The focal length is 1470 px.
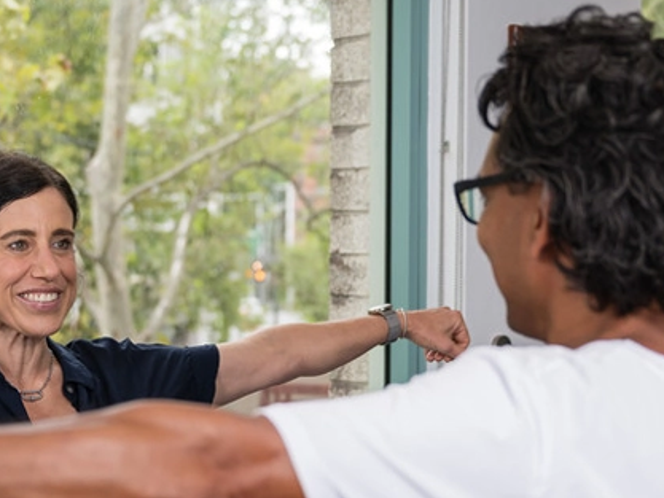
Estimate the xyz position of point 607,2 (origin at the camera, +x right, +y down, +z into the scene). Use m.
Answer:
(0.56, -0.50, 3.09)

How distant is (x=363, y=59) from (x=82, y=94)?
3260mm

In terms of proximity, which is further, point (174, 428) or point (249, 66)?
point (249, 66)

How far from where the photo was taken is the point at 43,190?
1906 millimetres

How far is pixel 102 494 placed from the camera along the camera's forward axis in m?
0.89

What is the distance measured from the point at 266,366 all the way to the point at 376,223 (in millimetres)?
893

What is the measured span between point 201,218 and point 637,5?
3882mm

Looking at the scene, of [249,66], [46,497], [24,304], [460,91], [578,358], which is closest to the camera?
[46,497]

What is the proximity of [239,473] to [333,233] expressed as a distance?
7.05 ft

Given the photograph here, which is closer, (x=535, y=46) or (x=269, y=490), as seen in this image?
(x=269, y=490)

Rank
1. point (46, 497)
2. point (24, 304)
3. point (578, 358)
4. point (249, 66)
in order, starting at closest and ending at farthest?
point (46, 497) → point (578, 358) → point (24, 304) → point (249, 66)

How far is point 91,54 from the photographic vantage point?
596 cm

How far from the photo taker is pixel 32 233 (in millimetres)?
1871

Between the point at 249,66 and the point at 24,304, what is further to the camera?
the point at 249,66

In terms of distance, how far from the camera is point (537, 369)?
1.05 m

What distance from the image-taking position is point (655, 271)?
3.65 ft

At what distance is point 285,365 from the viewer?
208 centimetres

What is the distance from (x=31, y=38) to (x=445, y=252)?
3.24 metres

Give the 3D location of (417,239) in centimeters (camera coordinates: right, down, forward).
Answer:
(16, -2, 287)

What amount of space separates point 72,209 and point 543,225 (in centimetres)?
98

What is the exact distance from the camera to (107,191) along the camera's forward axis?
630 cm

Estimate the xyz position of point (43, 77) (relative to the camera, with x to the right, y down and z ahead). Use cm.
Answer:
(-113, -68, 572)

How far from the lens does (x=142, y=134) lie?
21.1 ft
